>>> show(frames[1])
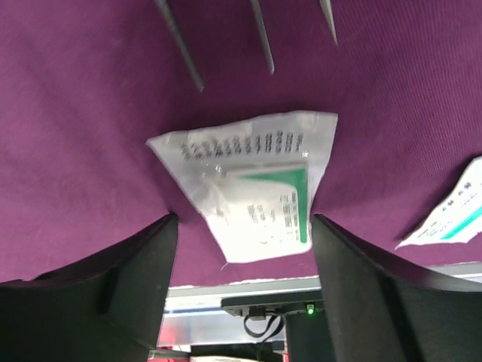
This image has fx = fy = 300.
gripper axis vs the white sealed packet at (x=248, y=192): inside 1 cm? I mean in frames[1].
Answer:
no
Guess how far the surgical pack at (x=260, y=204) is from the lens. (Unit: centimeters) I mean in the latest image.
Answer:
The camera depth at the surgical pack at (x=260, y=204) is 14.2 cm.
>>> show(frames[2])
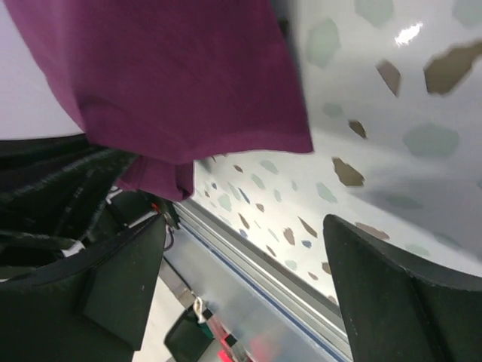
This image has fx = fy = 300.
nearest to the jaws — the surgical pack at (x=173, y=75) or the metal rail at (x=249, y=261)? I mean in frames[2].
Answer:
In the comparison of the surgical pack at (x=173, y=75) and the metal rail at (x=249, y=261), the gripper's nearest is the surgical pack.
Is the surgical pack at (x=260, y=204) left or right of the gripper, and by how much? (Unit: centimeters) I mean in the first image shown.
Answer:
The side-to-side move that centers the gripper on the surgical pack at (x=260, y=204) is 0.8 cm right.
